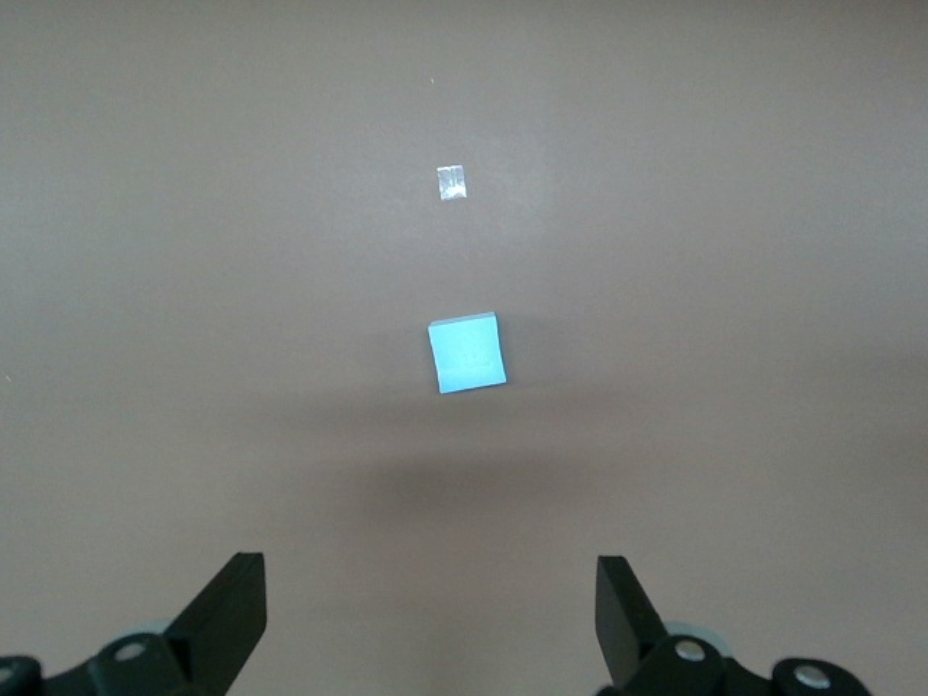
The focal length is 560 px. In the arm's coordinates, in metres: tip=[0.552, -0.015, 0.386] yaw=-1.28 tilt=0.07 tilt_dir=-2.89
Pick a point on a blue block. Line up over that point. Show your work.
Blue block: at (466, 341)
Where the gripper would land: (457, 364)
Offset right in the picture: about 0.008 m
Offset up in the picture: about 0.020 m
Picture right, in the arm's axes = (cos(yaw), sin(yaw)) = (cos(-1.28), sin(-1.28)) = (0.287, -0.958)
Picture up, in the arm's axes = (-sin(yaw), cos(yaw)) = (0.958, 0.287)
Move = offset right * picture right + offset up * picture up = 0.008 * (0.287, -0.958) + 0.020 * (0.958, 0.287) = (0.021, -0.002) m
Target = tip + move = (0.552, -0.015) + (0.021, -0.002) = (0.573, -0.017) m
Distance to move = sqrt(0.021^2 + (-0.002)^2) = 0.021 m
Lined up already (within 0.02 m)? 0.021 >= 0.02, so no
